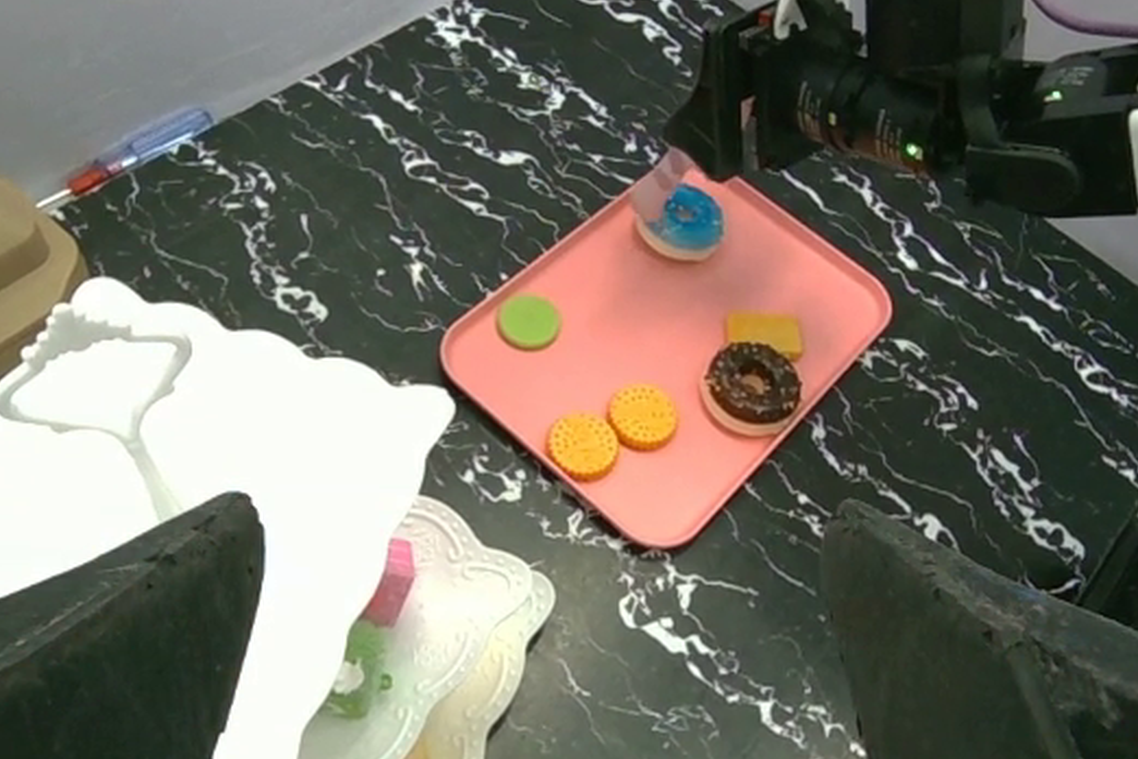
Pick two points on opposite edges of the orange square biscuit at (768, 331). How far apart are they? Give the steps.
True size ≈ 5.8 cm
Edges: (726, 320), (801, 341)
Size in pixels = √((801 - 726)² + (341 - 320)²) = 78 px
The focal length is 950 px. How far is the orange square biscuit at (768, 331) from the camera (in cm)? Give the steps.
Distance from the camera = focal length · true size / size in pixels = 950 · 5.8 / 78 = 70.6 cm
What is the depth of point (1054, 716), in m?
0.081
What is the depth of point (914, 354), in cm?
72.2
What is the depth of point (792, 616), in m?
0.599
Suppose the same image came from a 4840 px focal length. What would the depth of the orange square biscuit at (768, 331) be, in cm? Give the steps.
Distance from the camera = focal length · true size / size in pixels = 4840 · 5.8 / 78 = 359.9 cm
